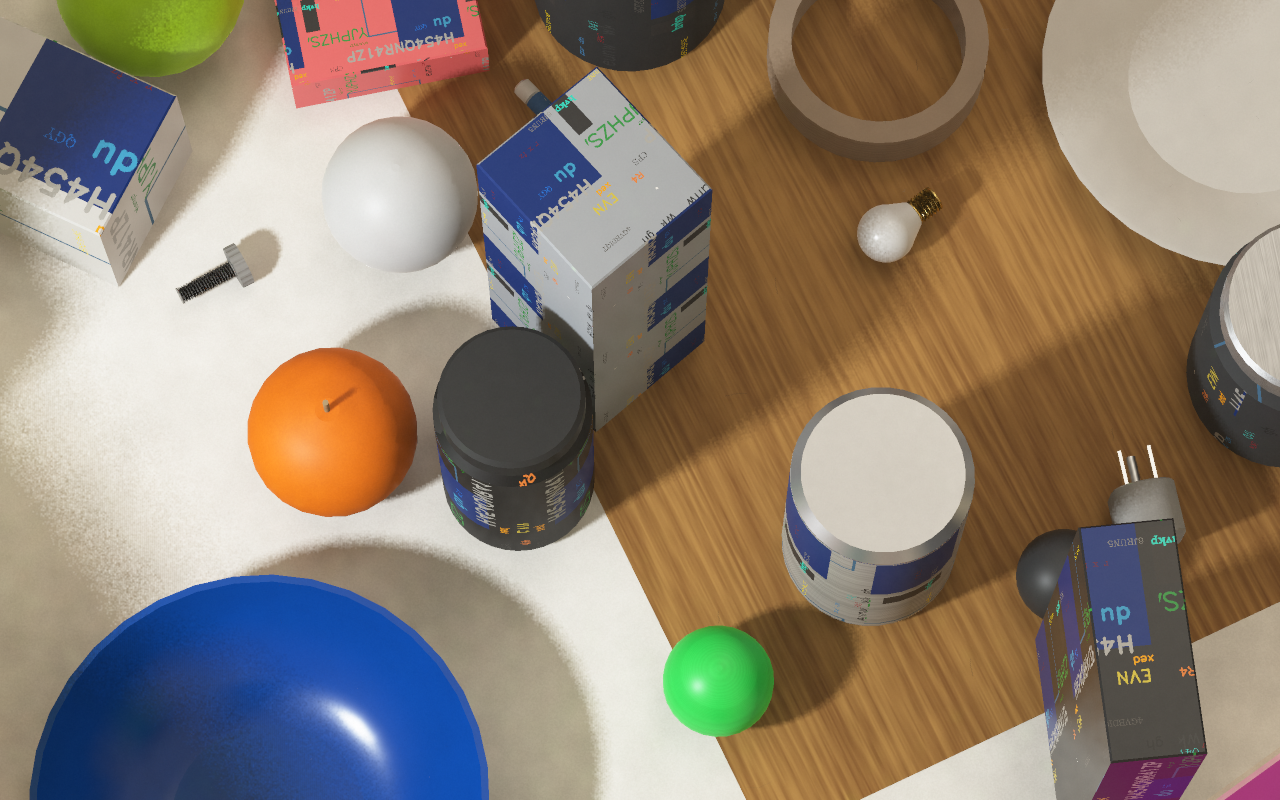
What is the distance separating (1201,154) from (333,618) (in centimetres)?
43.1

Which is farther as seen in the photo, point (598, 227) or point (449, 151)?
point (449, 151)

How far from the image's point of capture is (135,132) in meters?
1.78

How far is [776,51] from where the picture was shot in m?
1.83

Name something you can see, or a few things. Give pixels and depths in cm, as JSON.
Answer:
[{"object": "can", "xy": [876, 505], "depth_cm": 168.6}, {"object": "box", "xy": [1121, 668], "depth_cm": 159.3}]

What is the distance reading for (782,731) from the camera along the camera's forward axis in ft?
5.81

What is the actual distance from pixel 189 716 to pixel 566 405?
22.2 centimetres

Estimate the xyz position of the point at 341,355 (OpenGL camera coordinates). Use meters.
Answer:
(-0.124, 0.019, -1.762)

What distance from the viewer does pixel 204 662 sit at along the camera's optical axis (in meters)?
1.76

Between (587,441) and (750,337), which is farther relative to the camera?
(750,337)

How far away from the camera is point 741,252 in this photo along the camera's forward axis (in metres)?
1.83

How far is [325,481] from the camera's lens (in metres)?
1.75

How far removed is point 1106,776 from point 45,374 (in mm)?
505

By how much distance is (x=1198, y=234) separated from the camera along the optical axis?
1.82 meters

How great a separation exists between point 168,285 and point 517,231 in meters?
0.23

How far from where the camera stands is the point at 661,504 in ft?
5.91

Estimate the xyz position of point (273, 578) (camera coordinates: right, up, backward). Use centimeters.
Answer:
(-15.1, -7.3, -174.0)
